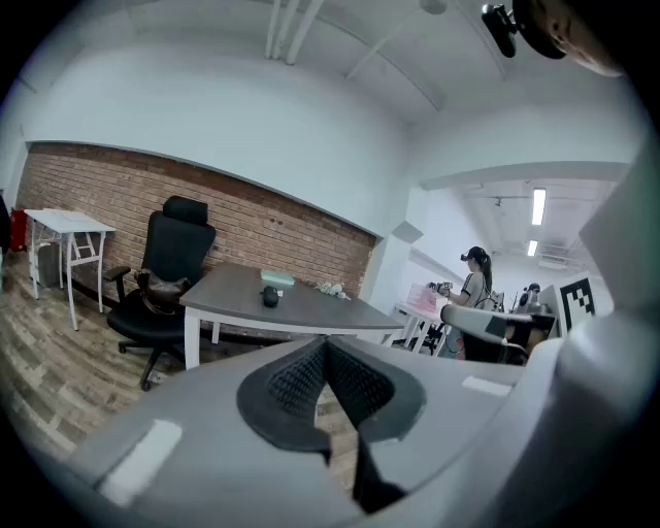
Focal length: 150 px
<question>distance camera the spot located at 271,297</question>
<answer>roughly 0.64 metres</answer>
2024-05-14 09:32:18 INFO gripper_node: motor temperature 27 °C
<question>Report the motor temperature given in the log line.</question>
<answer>The logged motor temperature is 27 °C.</answer>
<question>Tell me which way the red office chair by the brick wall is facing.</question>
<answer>The office chair by the brick wall is black, not red, and it roughly faces the camera.</answer>
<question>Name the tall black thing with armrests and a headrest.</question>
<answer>An office chair.</answer>
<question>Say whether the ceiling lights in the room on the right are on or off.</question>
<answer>The ceiling lights in the room on the right are on.</answer>
